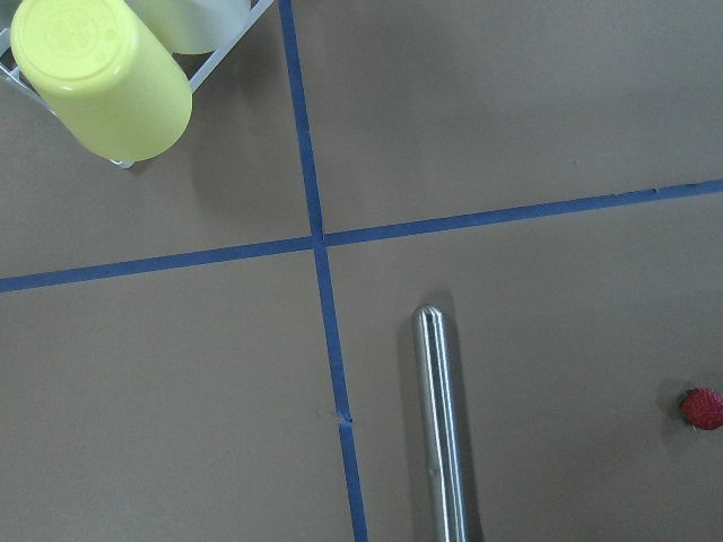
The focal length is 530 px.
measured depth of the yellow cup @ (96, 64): 23.9 cm
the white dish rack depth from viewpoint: 38.1 cm
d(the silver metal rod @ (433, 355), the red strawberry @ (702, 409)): 20.0 cm
